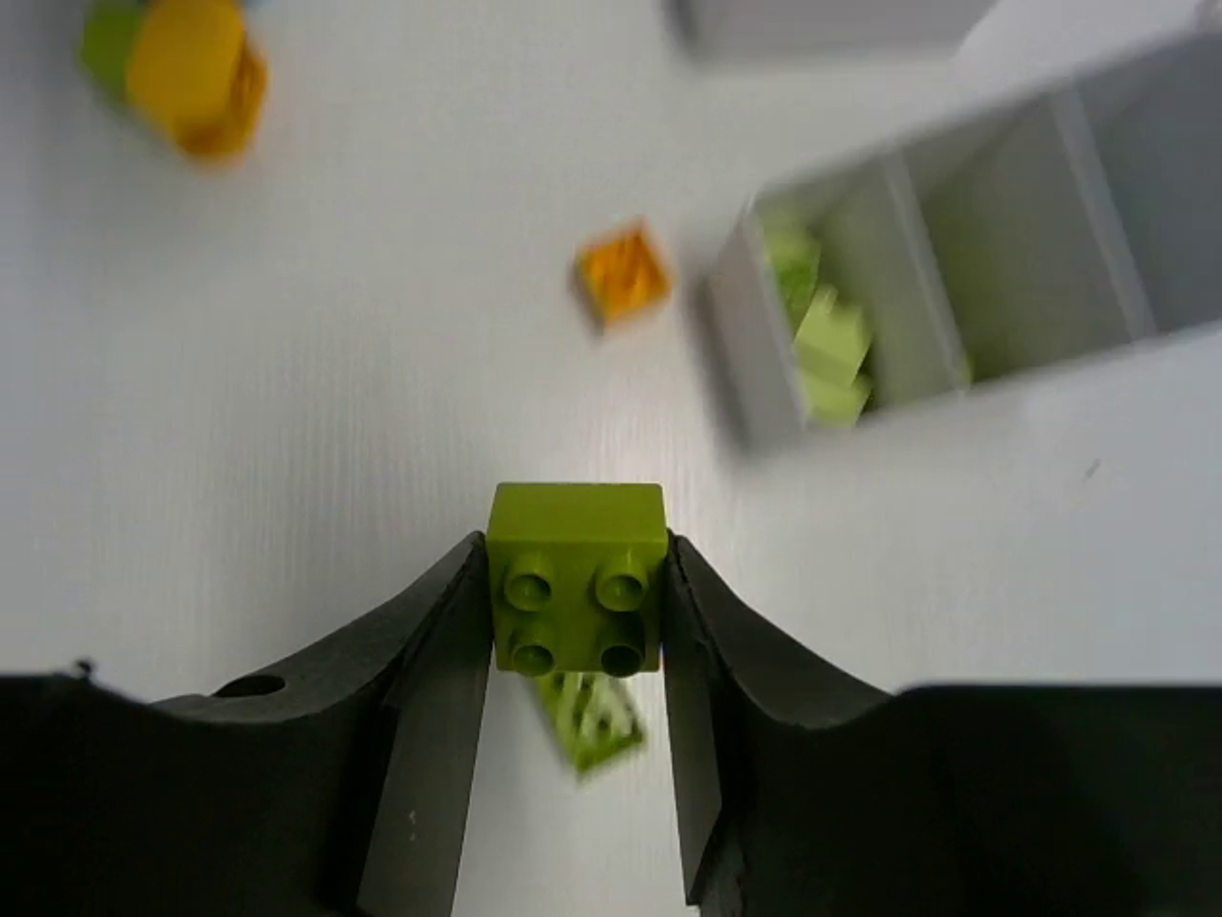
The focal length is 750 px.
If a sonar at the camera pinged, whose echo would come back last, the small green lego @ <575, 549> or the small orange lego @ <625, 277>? The small orange lego
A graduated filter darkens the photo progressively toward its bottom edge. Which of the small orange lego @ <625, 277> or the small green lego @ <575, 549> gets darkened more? The small green lego
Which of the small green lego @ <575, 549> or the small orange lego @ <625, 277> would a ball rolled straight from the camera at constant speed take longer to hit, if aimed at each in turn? The small orange lego
